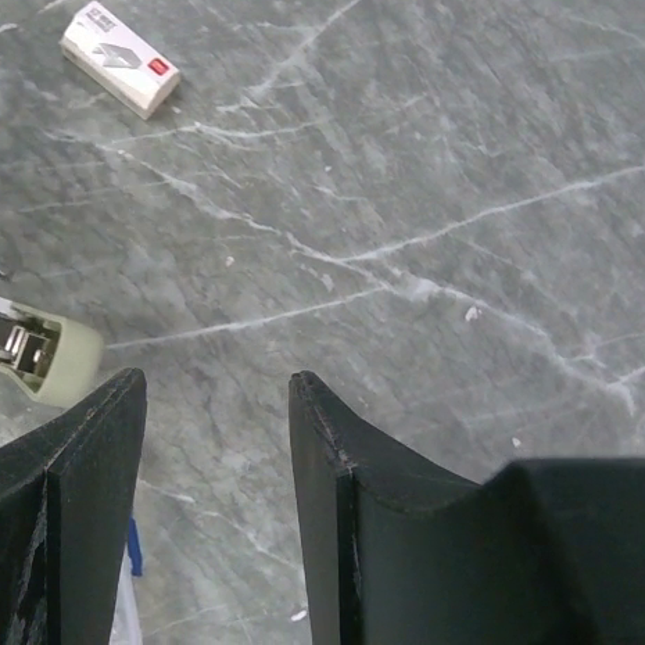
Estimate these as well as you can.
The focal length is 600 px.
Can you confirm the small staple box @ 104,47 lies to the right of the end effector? nope
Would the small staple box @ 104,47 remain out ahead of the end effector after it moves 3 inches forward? yep
